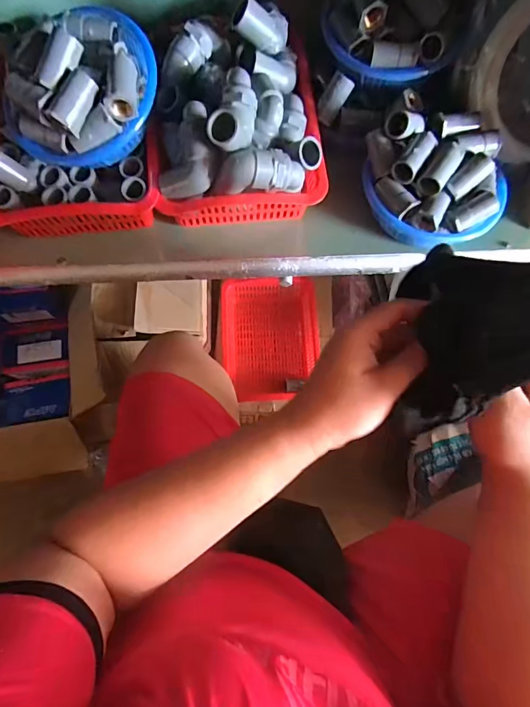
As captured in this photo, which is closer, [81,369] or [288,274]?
[288,274]

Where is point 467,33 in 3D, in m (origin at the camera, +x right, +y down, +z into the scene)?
(0.242, -0.381, 0.509)

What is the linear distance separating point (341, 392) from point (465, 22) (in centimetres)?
49.9

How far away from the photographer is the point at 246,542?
48.3cm

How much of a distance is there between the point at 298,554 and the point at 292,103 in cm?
54.0

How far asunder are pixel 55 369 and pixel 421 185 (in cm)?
76.2

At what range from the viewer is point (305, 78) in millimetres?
536

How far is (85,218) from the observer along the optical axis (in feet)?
1.617

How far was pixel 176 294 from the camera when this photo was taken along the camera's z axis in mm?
850

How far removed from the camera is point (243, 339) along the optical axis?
92.2 cm

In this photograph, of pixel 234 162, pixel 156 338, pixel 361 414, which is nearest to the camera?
pixel 361 414

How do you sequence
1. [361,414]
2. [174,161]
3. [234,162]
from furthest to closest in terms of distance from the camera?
1. [174,161]
2. [234,162]
3. [361,414]

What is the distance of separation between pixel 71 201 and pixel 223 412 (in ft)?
1.044

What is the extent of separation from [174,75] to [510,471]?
0.537m

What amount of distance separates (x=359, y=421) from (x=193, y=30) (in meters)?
0.478

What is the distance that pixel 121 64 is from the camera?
1.378ft

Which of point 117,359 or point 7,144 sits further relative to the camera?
point 117,359

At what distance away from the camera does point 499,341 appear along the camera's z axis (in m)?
0.277

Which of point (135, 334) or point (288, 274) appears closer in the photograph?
point (288, 274)

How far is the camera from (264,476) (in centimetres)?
32.1

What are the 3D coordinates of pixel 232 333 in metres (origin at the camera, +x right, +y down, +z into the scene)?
(-0.074, -0.043, 0.923)

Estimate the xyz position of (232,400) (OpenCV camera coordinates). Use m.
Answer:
(-0.051, 0.076, 0.628)

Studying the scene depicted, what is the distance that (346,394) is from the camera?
0.304 meters
